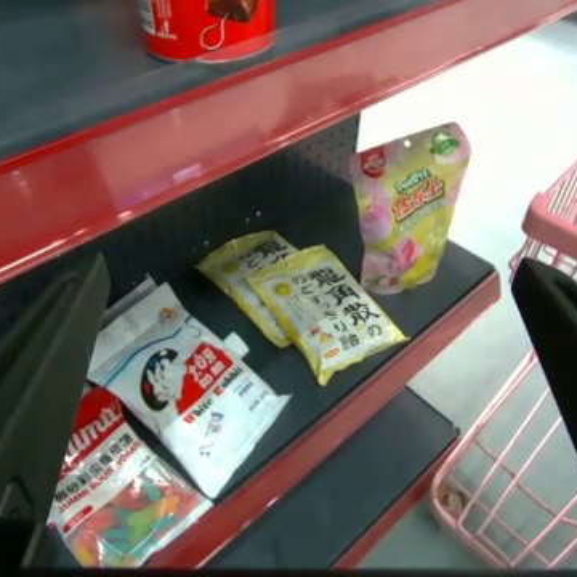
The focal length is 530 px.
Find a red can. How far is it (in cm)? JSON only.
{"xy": [213, 31], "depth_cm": 23.5}
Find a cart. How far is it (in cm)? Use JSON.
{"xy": [512, 494], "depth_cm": 99.2}
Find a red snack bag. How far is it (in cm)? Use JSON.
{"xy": [127, 505], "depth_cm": 49.3}
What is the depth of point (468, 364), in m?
1.190
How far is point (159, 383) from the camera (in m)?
0.556
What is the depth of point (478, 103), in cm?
220.6
